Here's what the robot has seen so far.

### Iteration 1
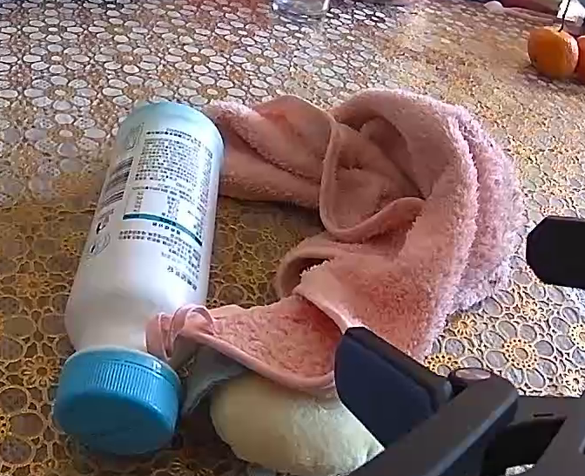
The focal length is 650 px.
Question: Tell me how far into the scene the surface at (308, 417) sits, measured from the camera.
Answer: It's about 19.5 centimeters away.

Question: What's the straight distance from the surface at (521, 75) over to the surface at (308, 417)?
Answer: Close to 46.1 centimeters.

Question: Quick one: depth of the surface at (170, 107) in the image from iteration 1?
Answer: Around 28.6 centimeters.

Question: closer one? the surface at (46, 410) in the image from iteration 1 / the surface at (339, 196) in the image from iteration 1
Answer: The surface at (46, 410) in the image from iteration 1 is closest.


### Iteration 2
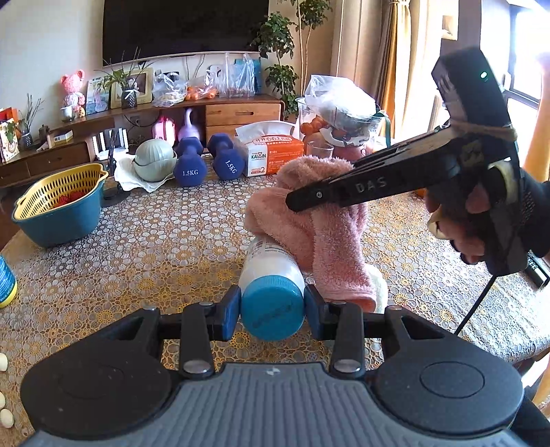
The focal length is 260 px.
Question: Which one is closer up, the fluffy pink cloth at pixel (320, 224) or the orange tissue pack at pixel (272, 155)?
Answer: The fluffy pink cloth.

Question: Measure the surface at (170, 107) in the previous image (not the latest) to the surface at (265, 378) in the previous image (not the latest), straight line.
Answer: 14.1 centimeters

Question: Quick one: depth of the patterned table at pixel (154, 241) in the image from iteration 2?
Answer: Its depth is about 33.4 centimeters.


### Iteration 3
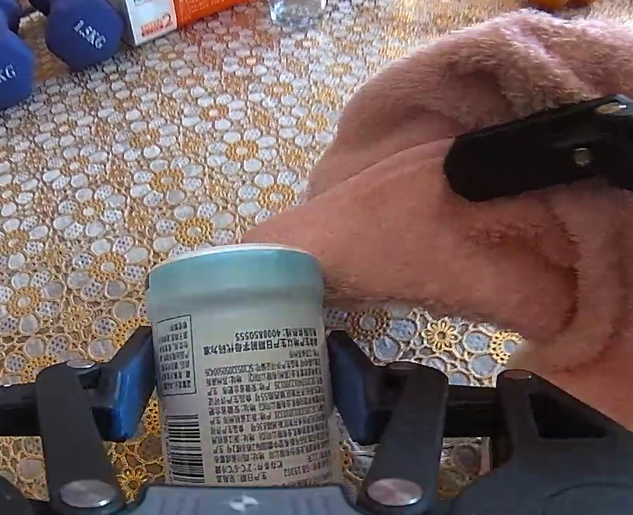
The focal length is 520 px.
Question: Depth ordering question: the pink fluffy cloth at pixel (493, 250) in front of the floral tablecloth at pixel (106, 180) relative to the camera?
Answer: Yep

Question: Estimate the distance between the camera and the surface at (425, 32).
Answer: 39.1 centimeters, roughly.


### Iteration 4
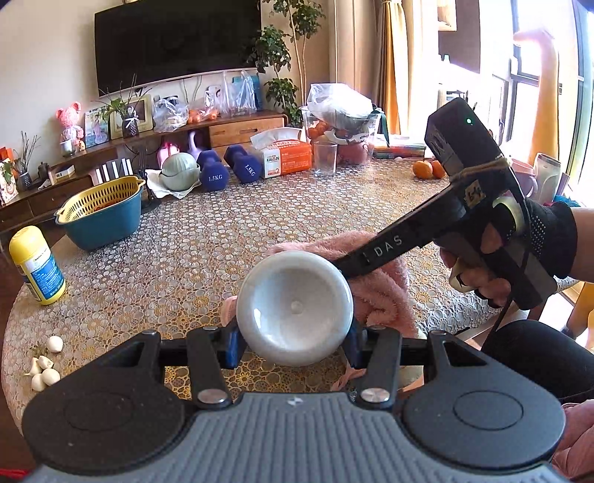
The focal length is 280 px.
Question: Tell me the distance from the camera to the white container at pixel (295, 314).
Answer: It's roughly 11.3 centimeters from the lens.

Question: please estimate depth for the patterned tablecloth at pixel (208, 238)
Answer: Close to 41.6 centimeters.

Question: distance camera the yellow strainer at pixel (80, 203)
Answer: Roughly 43.3 centimeters from the viewpoint.

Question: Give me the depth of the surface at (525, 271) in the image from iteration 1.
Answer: 34.6 centimeters.

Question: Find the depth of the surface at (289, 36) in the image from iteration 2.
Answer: About 135.5 centimeters from the camera.

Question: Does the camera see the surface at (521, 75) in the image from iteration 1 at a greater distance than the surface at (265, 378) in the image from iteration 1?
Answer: Yep

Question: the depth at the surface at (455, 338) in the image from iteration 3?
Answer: Roughly 22.7 centimeters from the viewpoint.

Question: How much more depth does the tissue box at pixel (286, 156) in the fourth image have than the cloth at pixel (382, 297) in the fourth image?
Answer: It's 42.3 centimeters deeper.

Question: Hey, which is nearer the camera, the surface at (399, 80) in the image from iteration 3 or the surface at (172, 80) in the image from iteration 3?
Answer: The surface at (399, 80) in the image from iteration 3 is closer.

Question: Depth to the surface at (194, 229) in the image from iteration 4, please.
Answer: I'd estimate 43.7 centimeters.

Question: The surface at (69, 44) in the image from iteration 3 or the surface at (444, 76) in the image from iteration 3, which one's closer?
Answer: That would be the surface at (444, 76) in the image from iteration 3.

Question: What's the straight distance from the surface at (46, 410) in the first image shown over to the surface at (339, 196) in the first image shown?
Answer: It's about 15.6 centimeters.

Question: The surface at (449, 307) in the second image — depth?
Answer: Roughly 25.8 centimeters.

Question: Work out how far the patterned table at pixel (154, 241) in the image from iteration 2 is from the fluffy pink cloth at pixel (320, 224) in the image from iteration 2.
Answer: My estimate is 24.2 centimeters.

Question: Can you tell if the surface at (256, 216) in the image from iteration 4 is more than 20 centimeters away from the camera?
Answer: Yep

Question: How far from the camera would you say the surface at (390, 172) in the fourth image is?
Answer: I'd say 65.3 centimeters.

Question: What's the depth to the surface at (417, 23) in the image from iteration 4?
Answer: Its depth is about 123.9 centimeters.

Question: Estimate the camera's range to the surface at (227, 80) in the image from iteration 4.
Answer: 162.0 centimeters.

